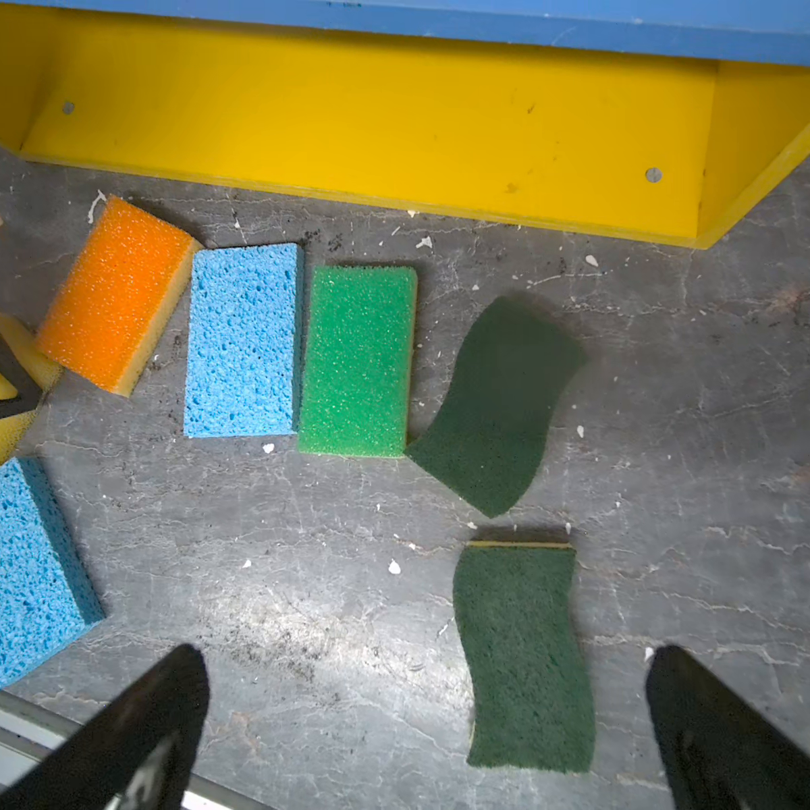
In the camera's view, shifting the gripper which way, left or right, would widen the sideways gap to the light blue sponge at (19, 583)?
Answer:
right
In image pixels, stepping by dx = x of the wavy dark green sponge at (478, 448) minus x of the orange sponge at (114, 302) moves you which way, left or right?
Answer:
right
From the wrist camera's view, if the gripper slides right, is it moving toward or away from the orange sponge at (114, 302)?
Answer:
away from
For the light blue sponge at (19, 583) to have a smaller x coordinate than the wavy dark green sponge at (478, 448), which way must the x-axis increase across the image: left or right?
Answer:
right
To move the blue board at (775, 32) closer to the middle of the picture, which way would it have to go, left or right?
Answer:
left
To drag a selection box from the center of the bright green sponge at (361, 299) to the center of the light blue sponge at (19, 583) in top-origin pixel coordinates, would the y displacement be positive or negative?
Answer:
positive
